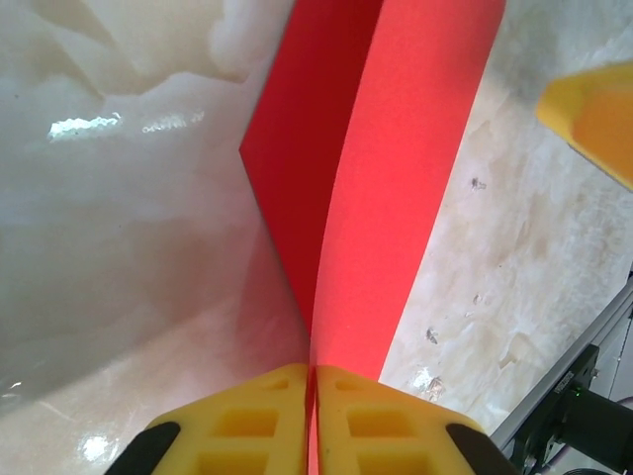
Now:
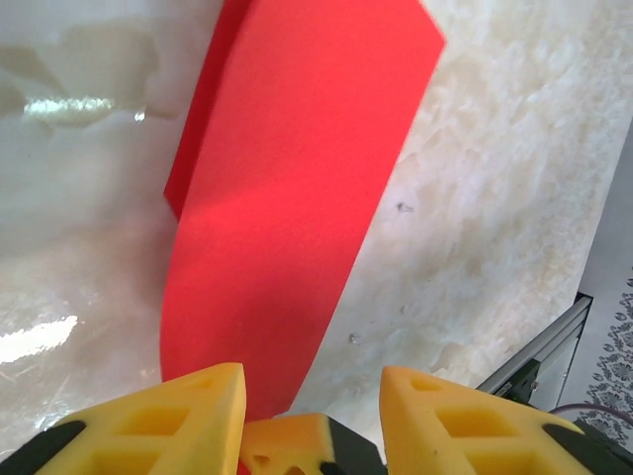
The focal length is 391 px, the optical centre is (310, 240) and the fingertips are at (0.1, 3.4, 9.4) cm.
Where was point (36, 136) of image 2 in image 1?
[83, 106]
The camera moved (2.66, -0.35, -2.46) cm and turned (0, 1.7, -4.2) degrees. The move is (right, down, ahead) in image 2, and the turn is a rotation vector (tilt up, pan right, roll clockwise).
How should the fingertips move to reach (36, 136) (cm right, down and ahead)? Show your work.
Match in image 1: (83, 106)
Lens distortion: small
Without the rotation = (83, 106) rotated by (0, -1.7, 4.2) degrees = (78, 87)
Parallax in y = 87 - 136 = -49 px
Pixels from centre = 87 - 240 = -153 px
Depth = (focal length · move down - pixels from centre · move ahead) / parallax = (391 · (-0.35) - (-153) · (-2.46)) / (-49) = (-136.85 - 376.38) / (-49) = -513.23 / (-49) = 10.5 cm
Right of the camera ≈ -7.5 cm
Down from the camera ≈ -2.9 cm
Offset = (right, down, depth) - fingertips = (-7.5, -2.9, 10.5) - (0.1, 3.4, 9.4) = (-7.6, -6.3, 1.1) cm
Would the fingertips close on that exact spot? no
